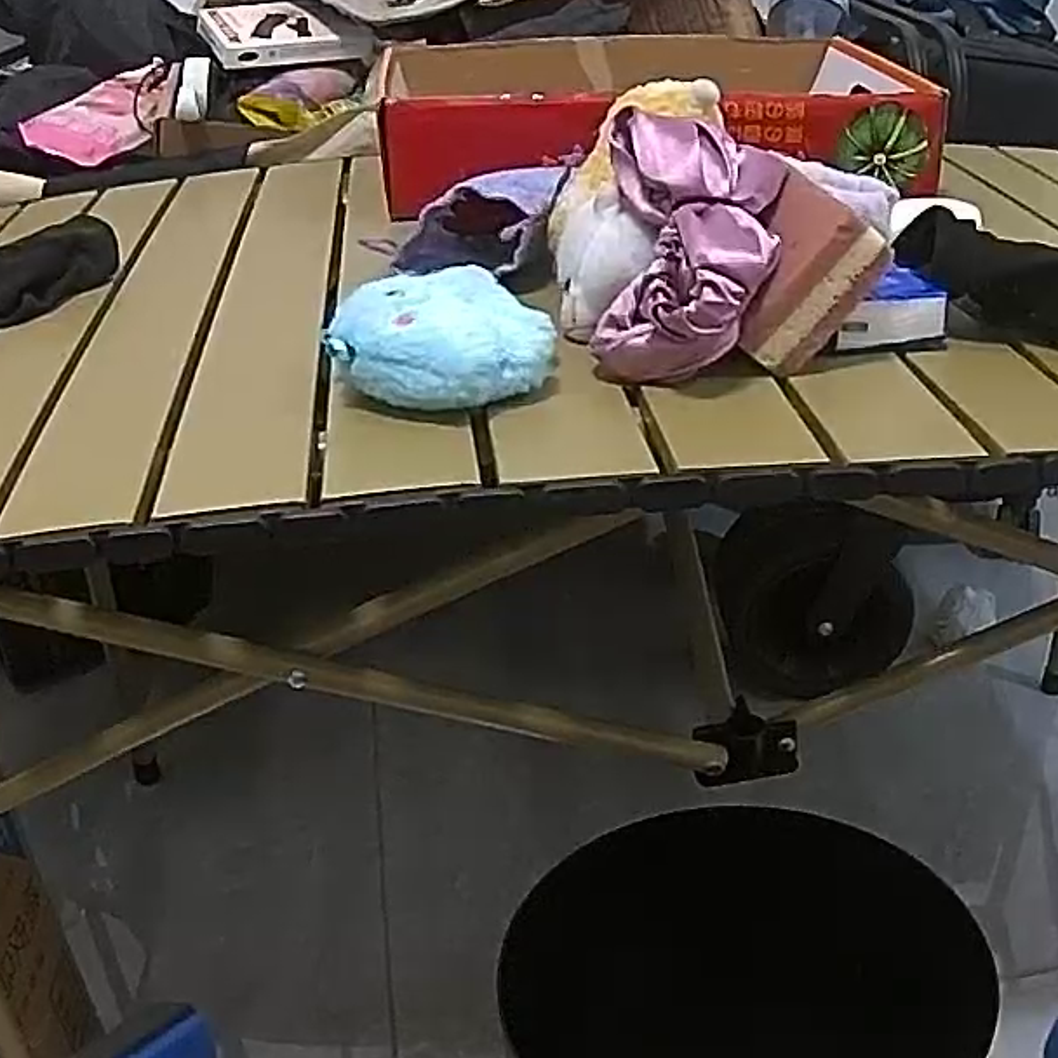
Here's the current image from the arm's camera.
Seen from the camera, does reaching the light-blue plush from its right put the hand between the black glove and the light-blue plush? yes
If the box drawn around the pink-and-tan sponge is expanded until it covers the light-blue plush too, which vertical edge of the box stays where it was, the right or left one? right
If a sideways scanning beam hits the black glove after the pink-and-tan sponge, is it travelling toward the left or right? right
